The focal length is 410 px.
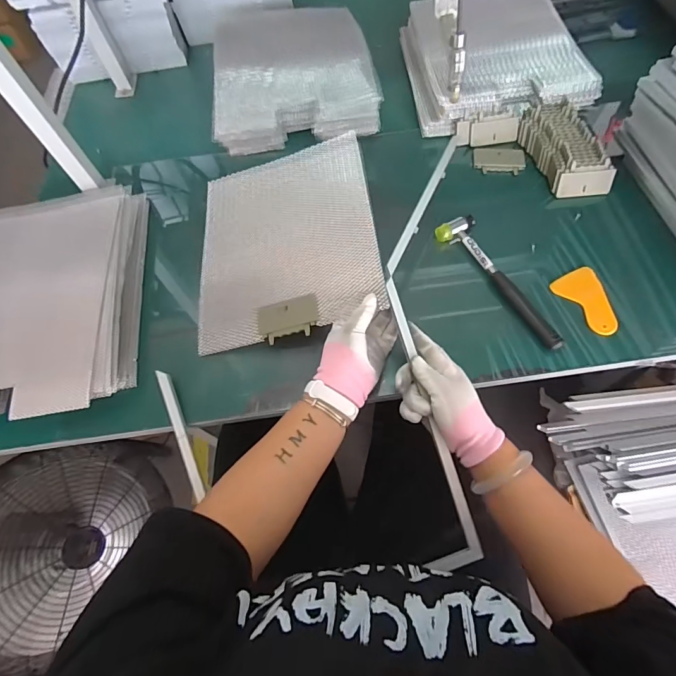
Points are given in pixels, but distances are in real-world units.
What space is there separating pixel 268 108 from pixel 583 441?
0.747 metres

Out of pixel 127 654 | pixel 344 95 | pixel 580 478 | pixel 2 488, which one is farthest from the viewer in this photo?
pixel 2 488

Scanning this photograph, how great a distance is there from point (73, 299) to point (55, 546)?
1.877 feet

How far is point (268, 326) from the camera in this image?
0.551 metres

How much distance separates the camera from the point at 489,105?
0.667 metres

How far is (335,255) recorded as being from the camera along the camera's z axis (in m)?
0.555

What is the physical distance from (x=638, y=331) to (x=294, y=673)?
2.375 feet

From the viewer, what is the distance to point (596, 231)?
73.1 centimetres

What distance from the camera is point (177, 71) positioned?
0.888 meters

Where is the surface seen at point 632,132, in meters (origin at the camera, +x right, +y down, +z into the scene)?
(0.469, -0.328, 0.611)

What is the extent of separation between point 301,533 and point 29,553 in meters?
0.590

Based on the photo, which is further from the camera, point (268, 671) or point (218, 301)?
point (218, 301)

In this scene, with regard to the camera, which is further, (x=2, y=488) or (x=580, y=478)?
(x=2, y=488)

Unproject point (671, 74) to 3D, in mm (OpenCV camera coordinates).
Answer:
(447, -354, 507)

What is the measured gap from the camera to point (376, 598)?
0.314m

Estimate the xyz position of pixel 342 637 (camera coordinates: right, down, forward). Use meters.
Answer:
(0.004, 0.195, 0.281)

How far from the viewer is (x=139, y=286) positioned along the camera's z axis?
619mm

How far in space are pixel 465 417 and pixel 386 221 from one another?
47.4 centimetres

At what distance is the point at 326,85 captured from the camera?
2.184ft

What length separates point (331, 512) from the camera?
0.707 meters

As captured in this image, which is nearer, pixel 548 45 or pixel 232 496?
pixel 232 496

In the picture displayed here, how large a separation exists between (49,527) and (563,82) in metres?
1.314

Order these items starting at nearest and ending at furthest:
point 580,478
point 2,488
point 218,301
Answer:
point 218,301, point 580,478, point 2,488
